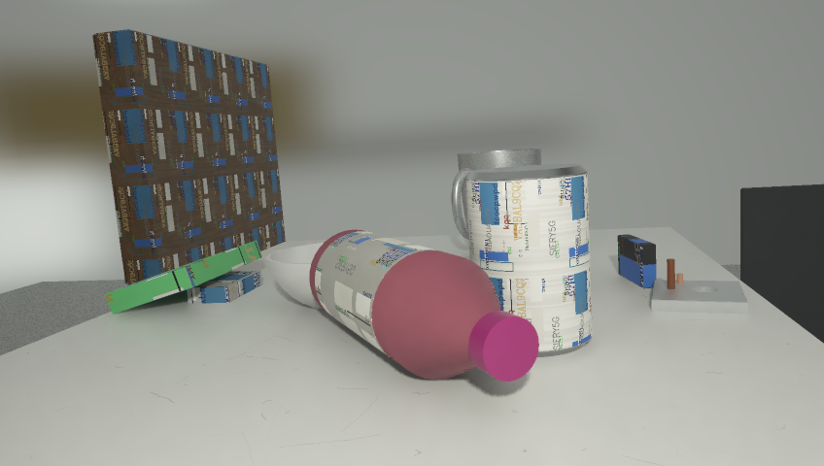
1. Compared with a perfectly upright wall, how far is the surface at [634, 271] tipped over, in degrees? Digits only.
0
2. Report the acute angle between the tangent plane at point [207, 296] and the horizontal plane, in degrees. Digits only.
90
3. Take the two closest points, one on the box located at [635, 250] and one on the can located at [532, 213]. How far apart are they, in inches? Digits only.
4.8
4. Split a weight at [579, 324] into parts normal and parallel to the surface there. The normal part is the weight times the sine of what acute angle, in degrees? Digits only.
0
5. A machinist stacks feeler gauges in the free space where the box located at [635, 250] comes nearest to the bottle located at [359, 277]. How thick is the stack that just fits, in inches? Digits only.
7.5
